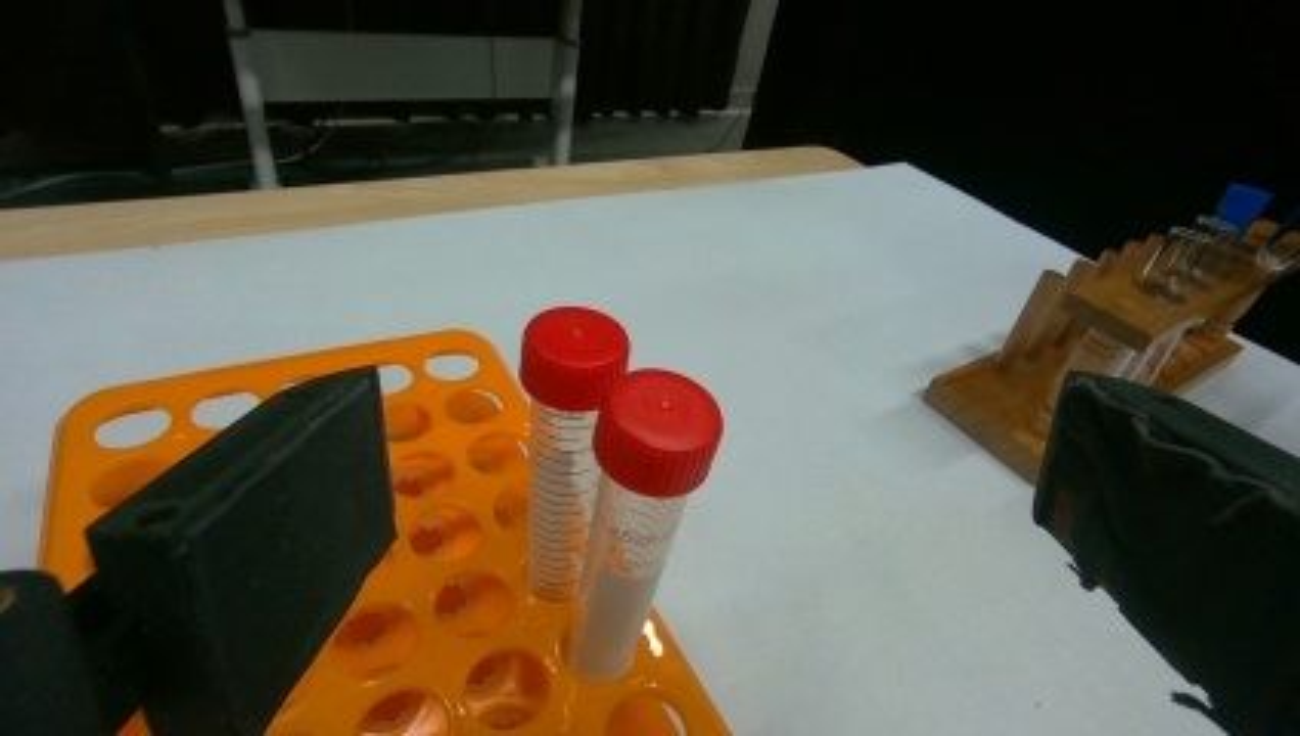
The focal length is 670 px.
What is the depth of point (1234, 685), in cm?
6.1
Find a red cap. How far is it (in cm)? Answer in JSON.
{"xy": [657, 437], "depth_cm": 10.6}
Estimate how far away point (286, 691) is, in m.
0.067
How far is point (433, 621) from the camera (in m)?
0.154
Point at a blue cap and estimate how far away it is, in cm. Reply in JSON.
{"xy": [1243, 203], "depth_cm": 29.8}
